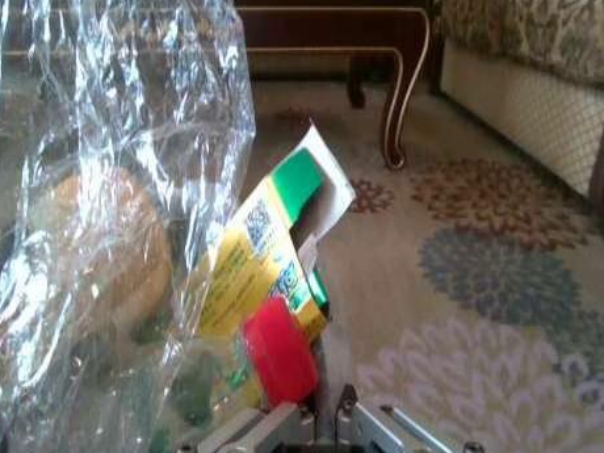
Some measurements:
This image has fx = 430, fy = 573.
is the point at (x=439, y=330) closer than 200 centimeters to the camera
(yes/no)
Yes.

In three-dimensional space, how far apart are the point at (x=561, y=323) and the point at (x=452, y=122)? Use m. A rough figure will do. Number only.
1.23

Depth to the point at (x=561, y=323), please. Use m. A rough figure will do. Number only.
0.91

